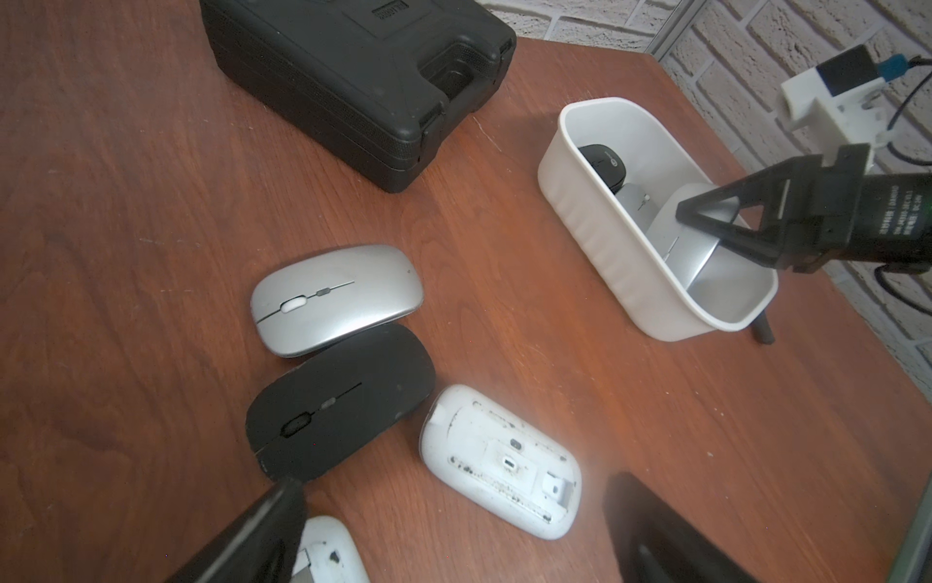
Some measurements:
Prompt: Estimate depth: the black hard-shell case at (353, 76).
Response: It's roughly 239 mm from the lens.

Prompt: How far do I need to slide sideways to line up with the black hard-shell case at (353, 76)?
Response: I'd say 78 mm left.

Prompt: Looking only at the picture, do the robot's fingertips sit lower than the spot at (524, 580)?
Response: No.

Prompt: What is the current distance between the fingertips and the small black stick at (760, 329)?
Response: My estimate: 445 mm.

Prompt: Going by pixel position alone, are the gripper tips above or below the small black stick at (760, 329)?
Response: In the picture, the gripper tips are below the small black stick at (760, 329).

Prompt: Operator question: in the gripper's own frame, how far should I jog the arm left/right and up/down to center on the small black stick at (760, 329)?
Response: The sideways and vertical offset from the gripper's axis to the small black stick at (760, 329) is 347 mm right and 110 mm down.

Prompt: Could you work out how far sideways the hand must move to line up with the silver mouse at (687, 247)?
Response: Roughly 227 mm right.

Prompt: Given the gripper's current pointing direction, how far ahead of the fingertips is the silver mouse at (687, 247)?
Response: Something like 249 mm.

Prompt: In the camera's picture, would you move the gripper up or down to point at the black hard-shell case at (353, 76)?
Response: It has to go up to point at the black hard-shell case at (353, 76).

